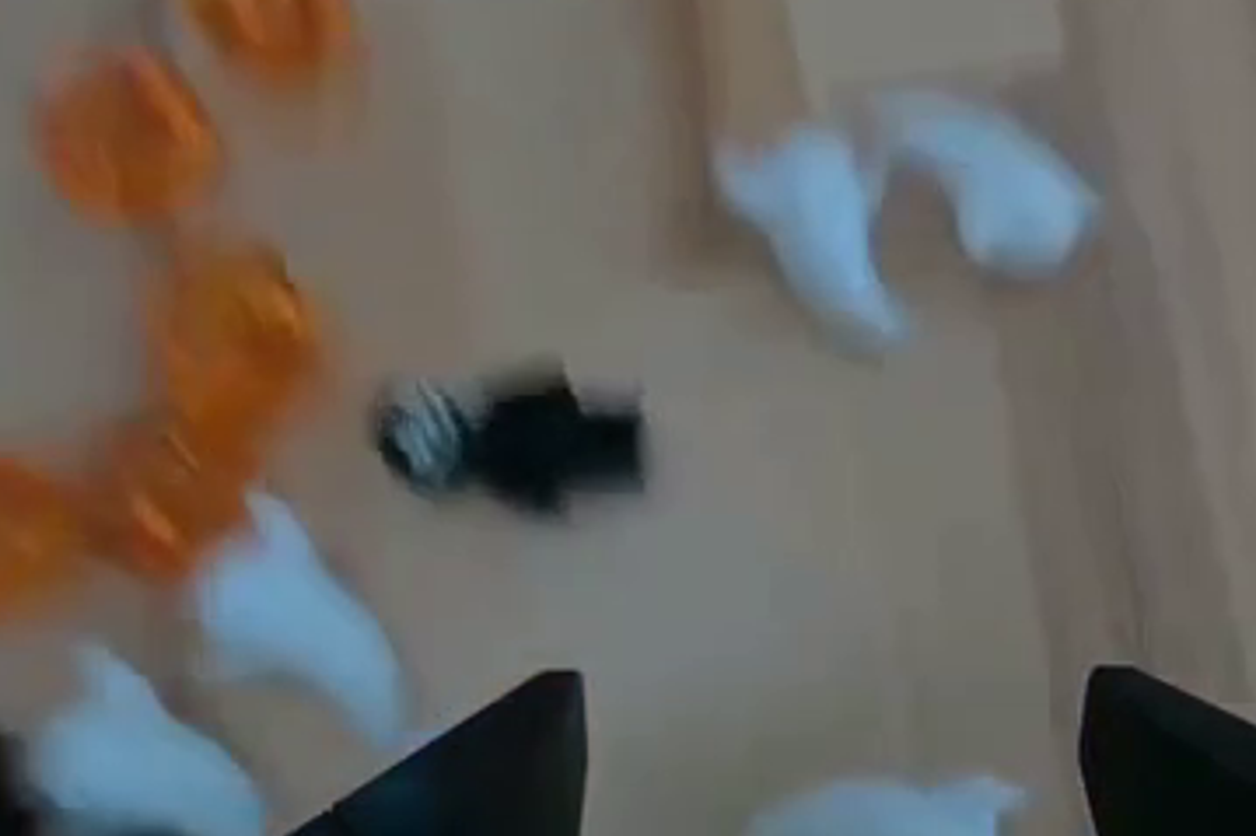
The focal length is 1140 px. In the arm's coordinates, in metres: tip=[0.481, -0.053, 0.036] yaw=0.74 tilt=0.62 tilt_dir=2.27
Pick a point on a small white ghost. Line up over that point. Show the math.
Small white ghost: pixel (904, 834)
Going straight down, the gripper lands at: (792, 749)
Offset right in the image ~ 0.015 m
Offset up in the image ~ -0.011 m
Image right, in the arm's axes = (cos(yaw), sin(yaw)) = (cos(0.74), sin(0.74)) = (0.738, 0.674)
Image up, in the arm's axes = (-sin(yaw), cos(yaw)) = (-0.674, 0.738)
Move = offset right * image right + offset up * image up = 0.015 * (0.738, 0.674) + (-0.011) * (-0.674, 0.738) = (0.018, 0.002) m
New position = tip + move = (0.481, -0.053) + (0.018, 0.002) = (0.499, -0.051) m
Distance to move = sqrt(0.018**2 + 0.002**2) = 0.018 m
Lined up before the move (within 0.02 m)? 0.018 < 0.02, so yes
